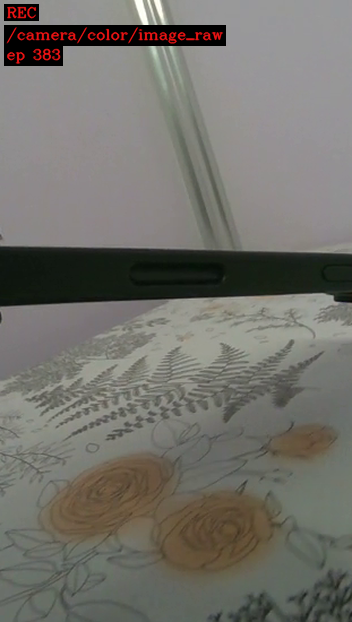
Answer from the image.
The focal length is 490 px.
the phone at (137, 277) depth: 82 mm.
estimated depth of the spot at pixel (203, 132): 553 mm.
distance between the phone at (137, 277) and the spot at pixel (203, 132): 513 mm.
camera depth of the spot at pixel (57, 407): 243 mm.
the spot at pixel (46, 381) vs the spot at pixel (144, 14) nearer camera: The spot at pixel (46, 381).
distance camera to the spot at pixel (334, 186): 472 mm.
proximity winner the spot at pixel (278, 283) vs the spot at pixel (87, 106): The spot at pixel (278, 283).
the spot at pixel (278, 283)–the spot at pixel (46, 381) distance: 229 mm.
